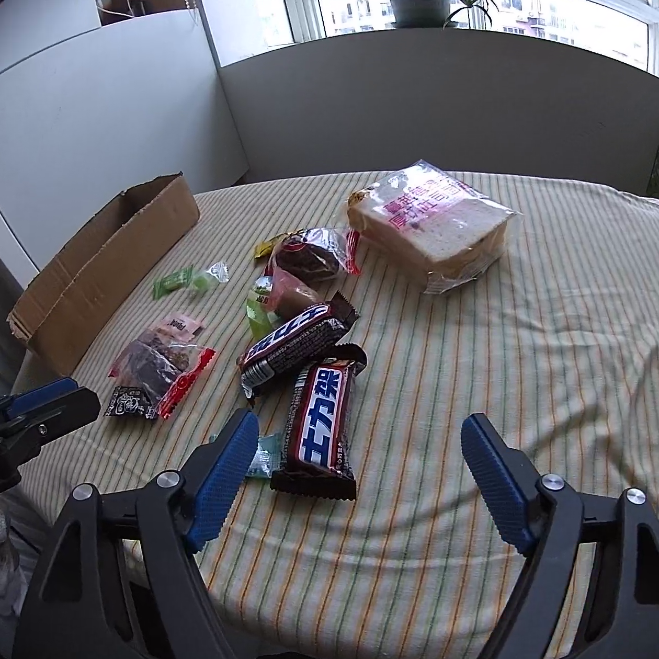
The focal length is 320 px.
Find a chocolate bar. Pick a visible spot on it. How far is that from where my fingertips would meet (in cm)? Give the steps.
Where the fingertips would meet: pixel (357, 418), depth ≈ 12.9 cm
Chocolate bar: pixel (313, 331), depth ≈ 16.5 cm
Ahead = object depth − fingertip depth = 16.5 − 12.9 = 3.6 cm
Right of the fingertips ≈ -2.3 cm
Down from the fingertips ≈ -3.6 cm
Straight-line distance = √(ahead² + right² + down²) = √(3.6² + (-2.3)² + (-3.6)²) = 5.6 cm
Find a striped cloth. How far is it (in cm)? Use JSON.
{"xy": [606, 348], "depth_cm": 15.2}
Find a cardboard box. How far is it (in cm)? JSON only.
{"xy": [80, 310], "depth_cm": 21.5}
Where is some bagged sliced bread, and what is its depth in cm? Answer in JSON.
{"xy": [438, 227], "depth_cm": 19.9}
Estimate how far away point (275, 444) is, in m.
0.15
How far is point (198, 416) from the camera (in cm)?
17.4
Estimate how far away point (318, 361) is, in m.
0.17
